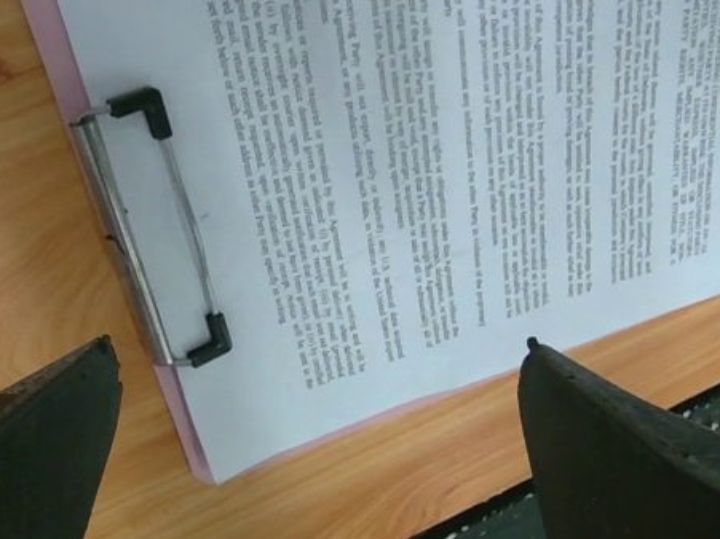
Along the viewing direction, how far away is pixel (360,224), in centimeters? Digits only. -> 25.1
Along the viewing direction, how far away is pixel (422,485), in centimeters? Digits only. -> 31.9
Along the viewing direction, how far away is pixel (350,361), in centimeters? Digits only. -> 27.2
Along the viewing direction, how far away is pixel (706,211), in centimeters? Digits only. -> 31.1
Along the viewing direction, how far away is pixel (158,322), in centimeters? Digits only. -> 23.2
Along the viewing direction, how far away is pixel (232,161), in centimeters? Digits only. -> 22.3
